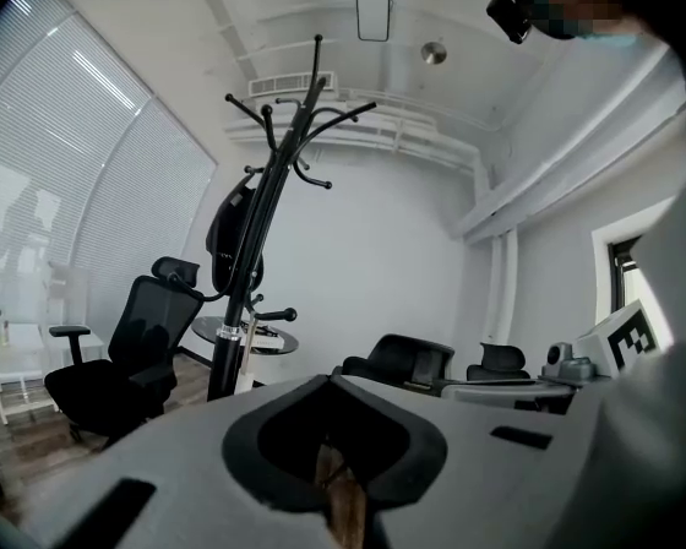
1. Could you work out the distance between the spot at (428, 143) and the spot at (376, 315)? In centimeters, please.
178
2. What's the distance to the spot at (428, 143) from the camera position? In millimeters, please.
1600
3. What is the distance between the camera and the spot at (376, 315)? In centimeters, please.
166
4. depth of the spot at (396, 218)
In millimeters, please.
1827
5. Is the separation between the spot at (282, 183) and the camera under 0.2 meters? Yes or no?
No
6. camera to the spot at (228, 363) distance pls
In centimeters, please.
29
